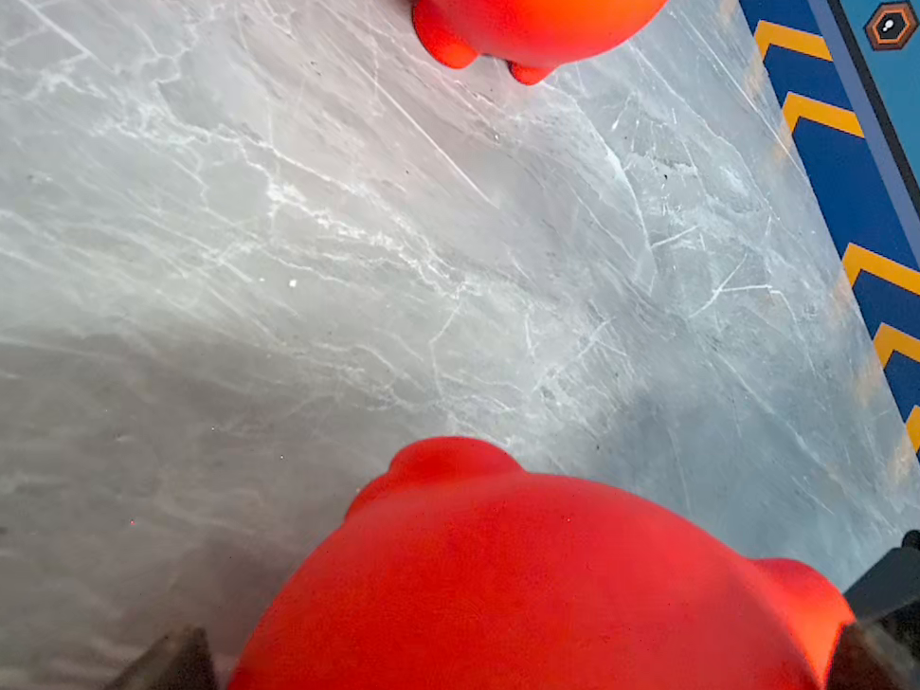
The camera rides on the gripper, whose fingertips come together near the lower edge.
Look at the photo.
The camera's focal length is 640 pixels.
The gripped red piggy bank near x=530, y=683 sits 1 inch from the gripper's fingertips.
